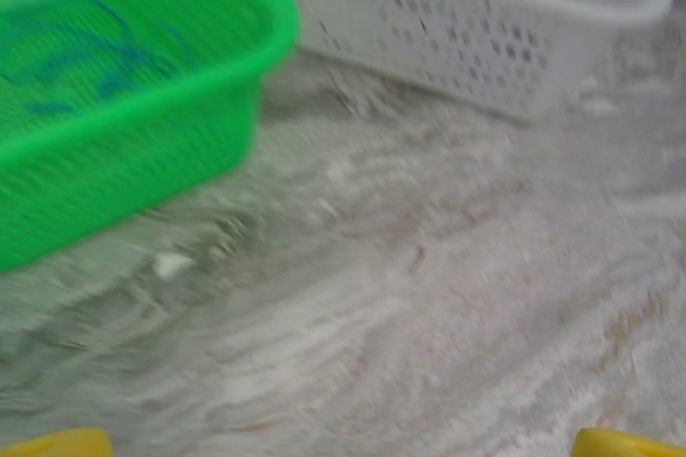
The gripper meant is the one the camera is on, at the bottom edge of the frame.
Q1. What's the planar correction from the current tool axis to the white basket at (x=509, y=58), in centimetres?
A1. right by 12 cm and up by 8 cm

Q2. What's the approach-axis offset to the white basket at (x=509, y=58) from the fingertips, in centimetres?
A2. approx. 28 cm

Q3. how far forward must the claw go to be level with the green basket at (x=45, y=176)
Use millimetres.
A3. approx. 146 mm

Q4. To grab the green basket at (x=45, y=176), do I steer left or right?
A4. left

